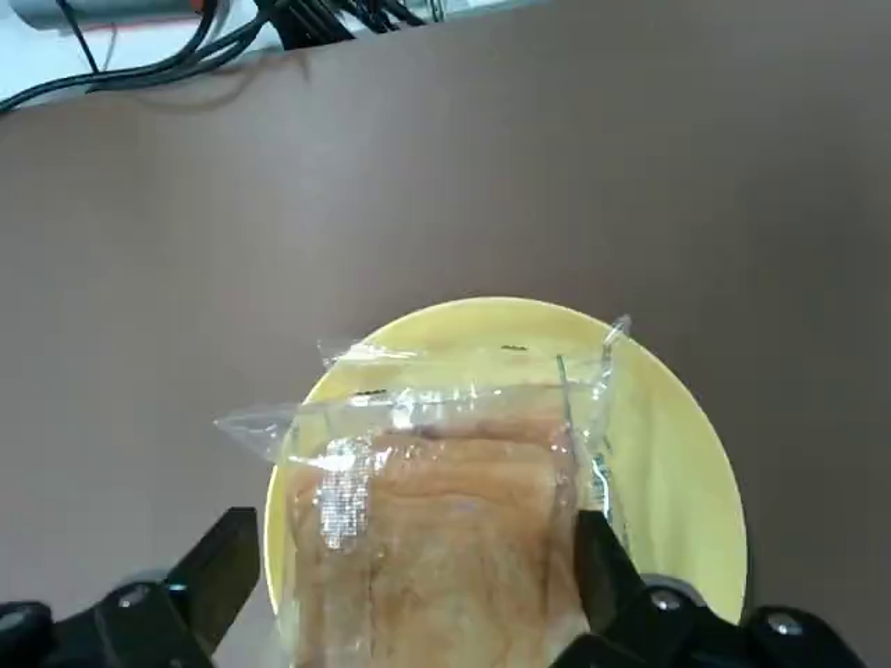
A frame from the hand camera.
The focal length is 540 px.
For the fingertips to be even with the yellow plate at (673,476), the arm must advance fifty-nine millimetres.
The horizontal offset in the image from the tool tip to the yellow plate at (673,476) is ninety-seven millimetres to the right.
